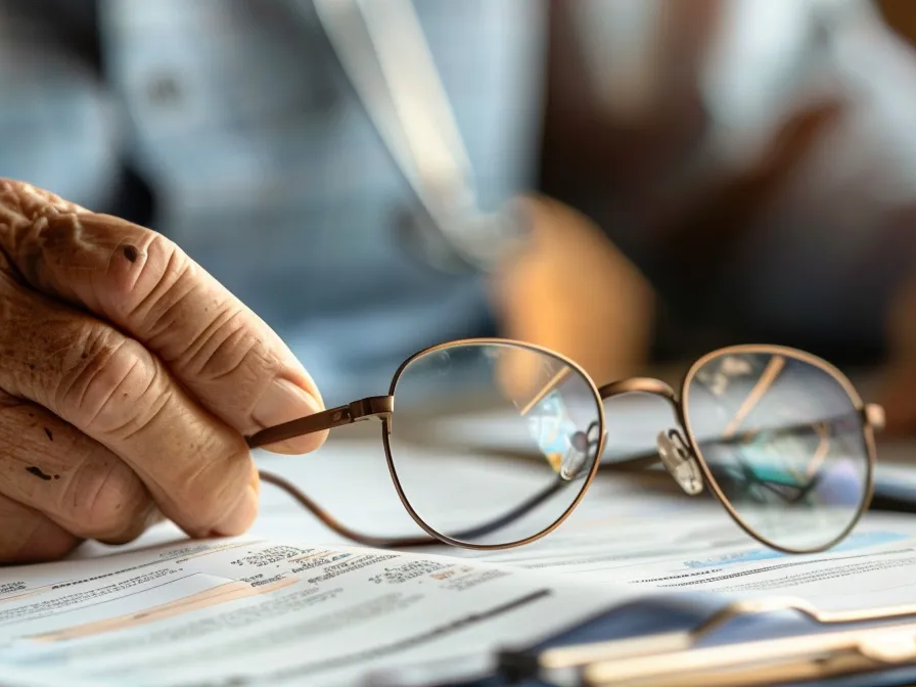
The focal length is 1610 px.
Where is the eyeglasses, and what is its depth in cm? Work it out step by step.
Location: (557, 439)
Edge pixels: (249, 439), (870, 444)
Apparent span = √((870 - 249)² + (444 - 439)²) = 621 px
Real span ≈ 14.9 cm
Distance from the camera = focal length × real span / apparent span = 1610 × 14.9 / 621 = 38.6 cm
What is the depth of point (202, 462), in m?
0.314
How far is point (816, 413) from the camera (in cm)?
40.0
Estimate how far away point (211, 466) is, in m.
0.315
